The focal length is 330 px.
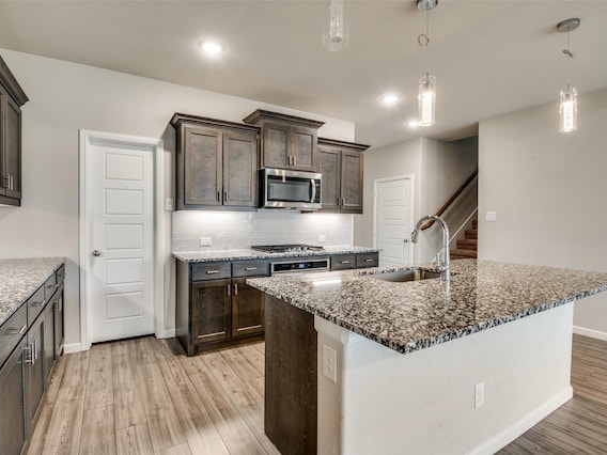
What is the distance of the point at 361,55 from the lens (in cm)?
290

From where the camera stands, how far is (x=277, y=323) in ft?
5.70

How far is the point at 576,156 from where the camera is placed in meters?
3.87

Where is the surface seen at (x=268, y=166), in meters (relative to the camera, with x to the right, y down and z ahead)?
(-0.38, -0.67, 3.62)

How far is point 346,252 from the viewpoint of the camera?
3880 millimetres

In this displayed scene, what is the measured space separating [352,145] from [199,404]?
337 cm

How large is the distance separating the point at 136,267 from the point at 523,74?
4307 millimetres

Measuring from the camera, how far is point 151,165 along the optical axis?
3469 millimetres

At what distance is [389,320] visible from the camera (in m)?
1.12

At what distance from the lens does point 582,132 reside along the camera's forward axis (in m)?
3.82

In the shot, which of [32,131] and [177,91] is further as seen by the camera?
[177,91]

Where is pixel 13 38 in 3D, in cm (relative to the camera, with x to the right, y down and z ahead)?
(-234, -152, 260)

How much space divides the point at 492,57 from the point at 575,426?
2822mm

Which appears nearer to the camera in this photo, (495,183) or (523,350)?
(523,350)

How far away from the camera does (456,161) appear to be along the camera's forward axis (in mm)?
6350

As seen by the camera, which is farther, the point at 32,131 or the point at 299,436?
the point at 32,131

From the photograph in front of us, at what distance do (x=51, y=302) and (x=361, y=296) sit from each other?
2.22 meters

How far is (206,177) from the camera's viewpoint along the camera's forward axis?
131 inches

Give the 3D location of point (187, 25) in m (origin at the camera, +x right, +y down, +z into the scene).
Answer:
(-0.86, -1.50, 2.45)

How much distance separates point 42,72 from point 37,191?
107 centimetres

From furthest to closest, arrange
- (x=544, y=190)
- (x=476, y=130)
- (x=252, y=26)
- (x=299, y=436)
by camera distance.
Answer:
(x=476, y=130), (x=544, y=190), (x=252, y=26), (x=299, y=436)

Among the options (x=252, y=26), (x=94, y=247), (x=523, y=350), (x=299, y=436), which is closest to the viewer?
(x=299, y=436)

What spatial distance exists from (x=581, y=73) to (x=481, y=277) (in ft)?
8.73
